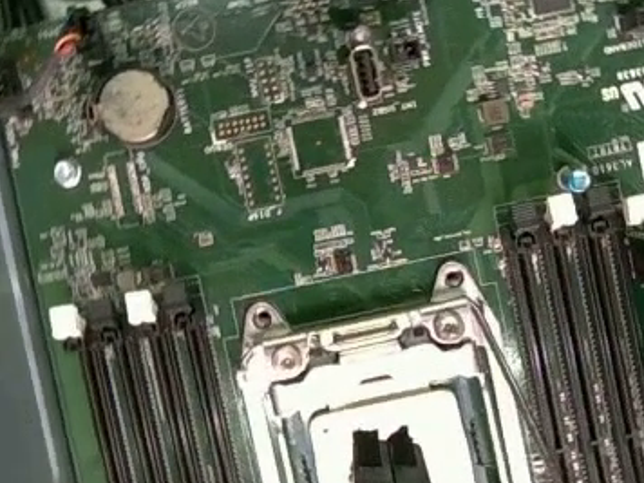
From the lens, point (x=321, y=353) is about 20.1 centimeters away.
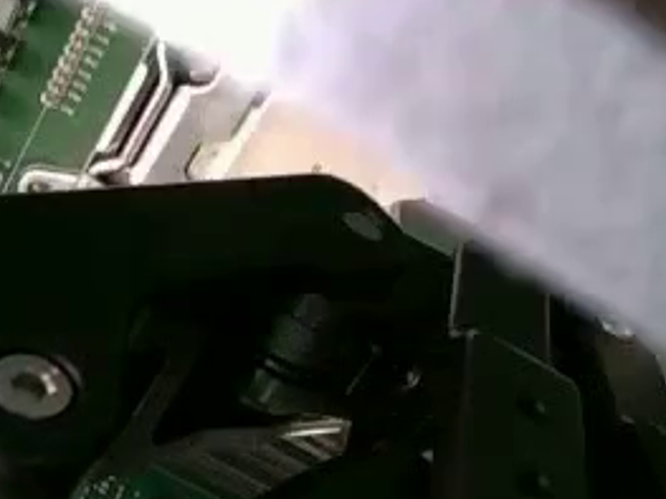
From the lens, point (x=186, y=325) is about 9.5 centimeters away.
